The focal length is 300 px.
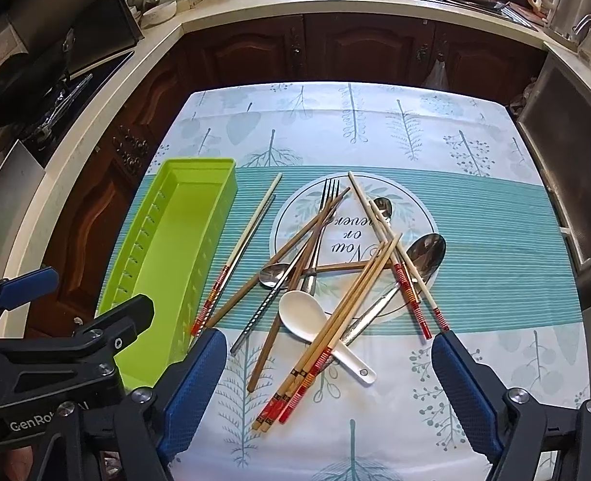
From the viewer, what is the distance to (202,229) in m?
0.369

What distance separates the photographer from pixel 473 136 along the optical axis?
41.1 centimetres

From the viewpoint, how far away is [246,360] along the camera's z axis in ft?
0.936

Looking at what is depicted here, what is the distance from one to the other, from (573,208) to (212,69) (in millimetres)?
1084

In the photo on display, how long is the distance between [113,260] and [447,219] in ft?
1.497

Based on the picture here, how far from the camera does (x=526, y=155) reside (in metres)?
0.384

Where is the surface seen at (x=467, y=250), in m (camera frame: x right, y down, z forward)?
(0.205, 0.011, 0.314)

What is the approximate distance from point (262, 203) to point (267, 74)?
606mm

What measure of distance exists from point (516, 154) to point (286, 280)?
16.85 inches

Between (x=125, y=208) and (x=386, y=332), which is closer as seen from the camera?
(x=386, y=332)

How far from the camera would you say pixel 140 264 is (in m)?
0.351

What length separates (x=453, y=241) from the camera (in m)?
0.323

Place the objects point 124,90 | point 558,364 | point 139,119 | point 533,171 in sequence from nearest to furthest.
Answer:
point 558,364 < point 533,171 < point 124,90 < point 139,119

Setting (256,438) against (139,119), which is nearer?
(256,438)

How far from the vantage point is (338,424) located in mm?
243

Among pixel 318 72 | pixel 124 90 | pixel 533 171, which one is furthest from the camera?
pixel 318 72

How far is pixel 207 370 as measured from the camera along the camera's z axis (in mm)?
94

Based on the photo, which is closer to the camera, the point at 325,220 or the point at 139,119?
the point at 325,220

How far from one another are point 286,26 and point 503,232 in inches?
28.07

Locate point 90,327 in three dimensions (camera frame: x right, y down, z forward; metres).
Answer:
(-0.089, 0.034, 0.101)

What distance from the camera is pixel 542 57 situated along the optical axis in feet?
1.743

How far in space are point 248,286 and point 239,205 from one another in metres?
0.116

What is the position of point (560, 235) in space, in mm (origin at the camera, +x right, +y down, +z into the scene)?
(382, -14, 305)
